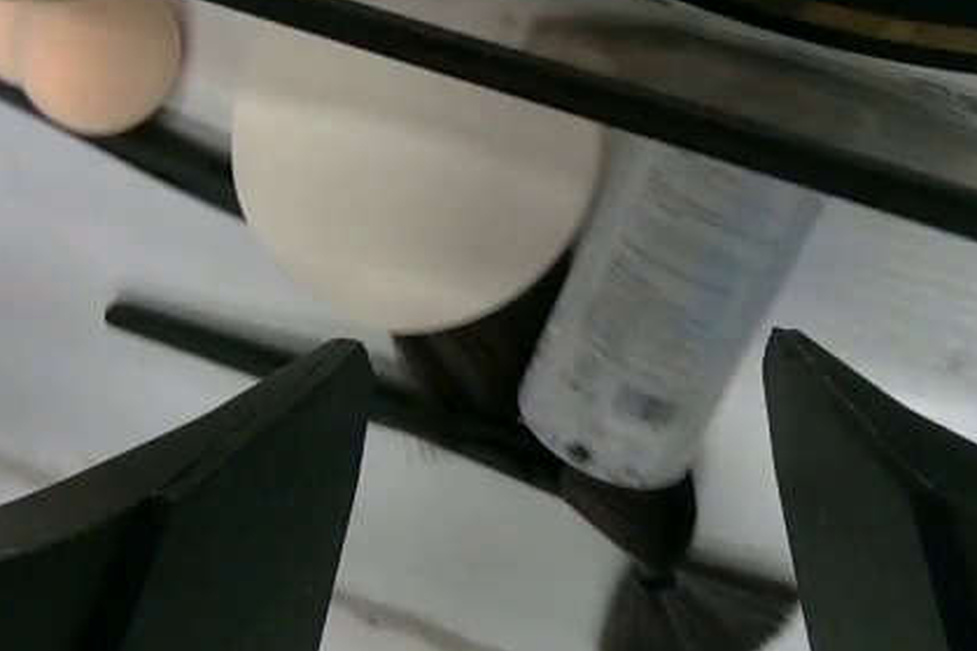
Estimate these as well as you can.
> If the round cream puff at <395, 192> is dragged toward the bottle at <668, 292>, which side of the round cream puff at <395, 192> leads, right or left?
Right.
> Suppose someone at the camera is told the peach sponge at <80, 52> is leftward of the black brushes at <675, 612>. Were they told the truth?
Yes.
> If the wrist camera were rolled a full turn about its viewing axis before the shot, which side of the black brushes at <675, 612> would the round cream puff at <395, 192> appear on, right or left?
Left.
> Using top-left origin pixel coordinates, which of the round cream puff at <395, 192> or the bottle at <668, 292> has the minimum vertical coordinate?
The round cream puff.
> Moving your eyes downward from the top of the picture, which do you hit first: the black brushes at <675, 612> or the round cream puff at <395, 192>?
The round cream puff.
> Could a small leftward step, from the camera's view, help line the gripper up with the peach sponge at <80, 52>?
Yes.
